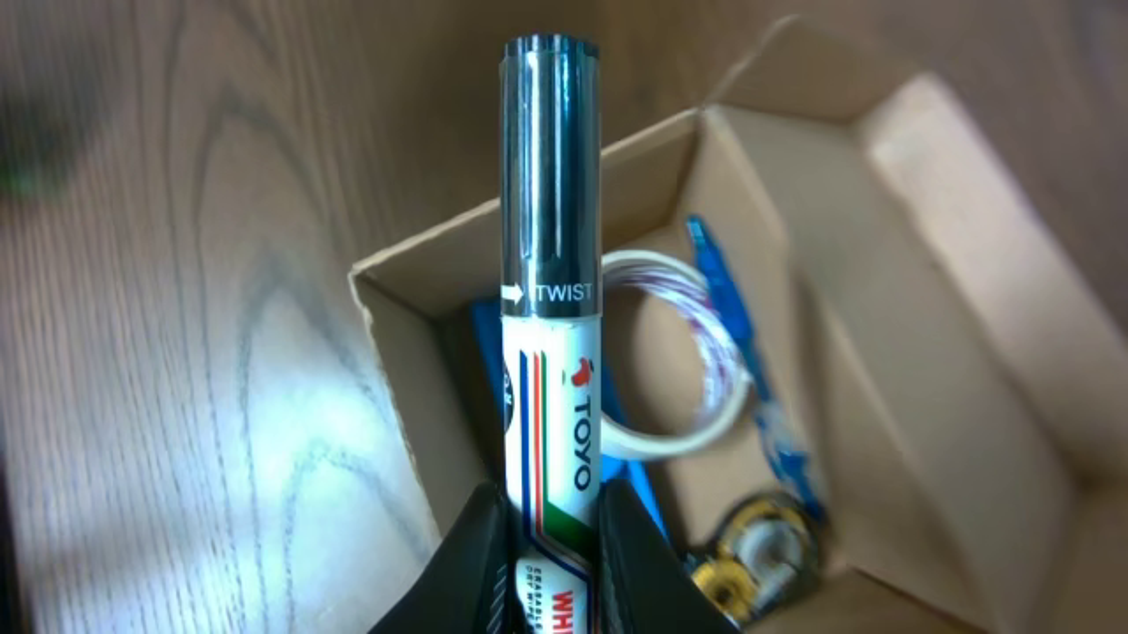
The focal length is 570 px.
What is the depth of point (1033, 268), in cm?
24.8
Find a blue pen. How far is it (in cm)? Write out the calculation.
Location: (785, 457)
Endpoints: (689, 217), (811, 515)
Span in the image = sqrt((811 - 689)^2 + (515 - 217)^2) = 322 px
True span: about 14.1 cm
Distance = focal length * true span / span in the image = 570 * 14.1 / 322 = 25.0 cm
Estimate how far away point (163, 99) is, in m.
0.334
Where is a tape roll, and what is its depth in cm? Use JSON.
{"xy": [644, 270], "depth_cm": 26.2}
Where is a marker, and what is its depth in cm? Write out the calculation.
Location: (550, 64)
Endpoints: (503, 334), (600, 334)
Span in the image = 600 - 503 = 97 px
True span: about 1.4 cm
Distance = focal length * true span / span in the image = 570 * 1.4 / 97 = 8.2 cm
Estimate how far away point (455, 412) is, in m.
0.250
